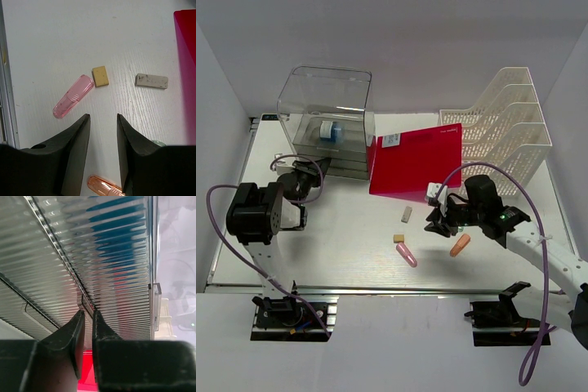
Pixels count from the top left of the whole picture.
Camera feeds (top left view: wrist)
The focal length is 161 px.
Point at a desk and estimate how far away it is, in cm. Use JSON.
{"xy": [81, 36], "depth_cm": 29.5}
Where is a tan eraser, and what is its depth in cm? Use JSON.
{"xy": [100, 76], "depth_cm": 27.3}
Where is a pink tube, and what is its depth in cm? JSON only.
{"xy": [73, 96], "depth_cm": 26.7}
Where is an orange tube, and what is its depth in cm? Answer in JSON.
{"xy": [101, 186], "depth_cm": 25.0}
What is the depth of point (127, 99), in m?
0.281
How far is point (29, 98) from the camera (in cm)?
27.4
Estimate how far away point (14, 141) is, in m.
0.263
